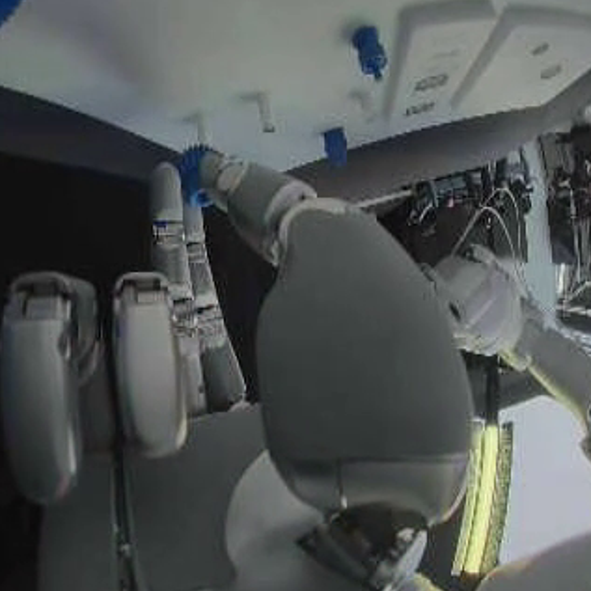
the point at (133, 66) z-depth (centimeters)	7.7
the point at (284, 2)/the point at (366, 64) farther from lens	point at (366, 64)
range the point at (321, 107) to the point at (64, 101) (centimeters)	16.7
the point at (321, 107) depth value (centimeters)	16.7
the point at (64, 101) depth estimate (centimeters)	7.2
